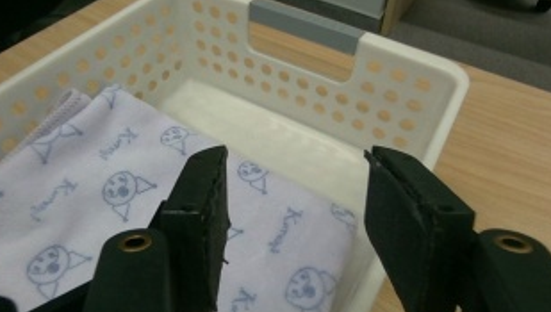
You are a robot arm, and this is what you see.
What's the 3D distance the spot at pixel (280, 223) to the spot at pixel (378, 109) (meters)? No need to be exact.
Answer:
0.10 m
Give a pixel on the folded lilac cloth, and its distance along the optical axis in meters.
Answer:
(109, 198), 0.21 m
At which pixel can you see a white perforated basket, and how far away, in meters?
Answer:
(412, 90), 0.23 m
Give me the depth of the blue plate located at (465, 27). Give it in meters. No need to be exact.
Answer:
not in this picture
